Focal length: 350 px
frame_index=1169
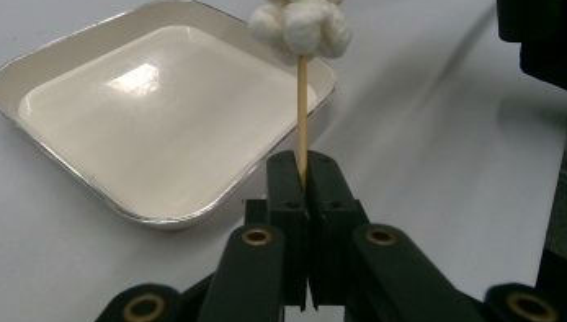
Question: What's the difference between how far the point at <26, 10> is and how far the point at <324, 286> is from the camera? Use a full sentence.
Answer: The depth offset of the point at <26, 10> relative to the point at <324, 286> is 17 cm.

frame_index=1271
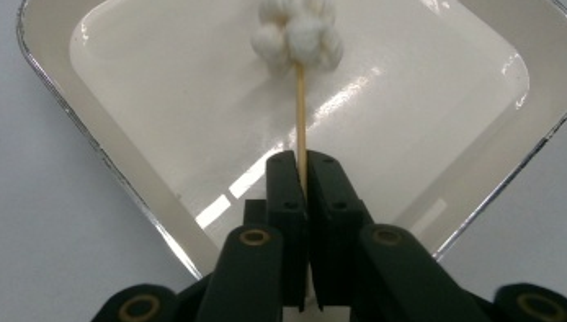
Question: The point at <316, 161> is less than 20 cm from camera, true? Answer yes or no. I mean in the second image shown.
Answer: yes

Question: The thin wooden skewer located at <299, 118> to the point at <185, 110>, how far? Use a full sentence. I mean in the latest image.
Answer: The actual distance between the thin wooden skewer located at <299, 118> and the point at <185, 110> is close to 4 cm.

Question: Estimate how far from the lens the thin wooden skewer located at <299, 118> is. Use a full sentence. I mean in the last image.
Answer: As far as I can tell, the thin wooden skewer located at <299, 118> is 12 cm from the camera.

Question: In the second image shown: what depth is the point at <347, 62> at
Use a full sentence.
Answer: The range from the camera to the point at <347, 62> is 13 cm.

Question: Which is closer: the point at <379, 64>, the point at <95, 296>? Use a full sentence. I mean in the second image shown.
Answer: Of the two, the point at <379, 64> and the point at <95, 296>, the one nearest the camera is the point at <95, 296>.

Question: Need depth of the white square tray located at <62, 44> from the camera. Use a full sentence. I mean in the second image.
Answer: The picture puts the white square tray located at <62, 44> at a depth of 12 cm.

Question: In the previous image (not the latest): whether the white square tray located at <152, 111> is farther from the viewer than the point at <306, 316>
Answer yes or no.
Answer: yes

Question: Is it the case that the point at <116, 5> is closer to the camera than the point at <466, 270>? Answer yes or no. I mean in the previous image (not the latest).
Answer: no

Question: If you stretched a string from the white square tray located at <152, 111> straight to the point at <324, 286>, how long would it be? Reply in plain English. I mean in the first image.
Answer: Straight-line distance, the white square tray located at <152, 111> to the point at <324, 286>: 16 cm.

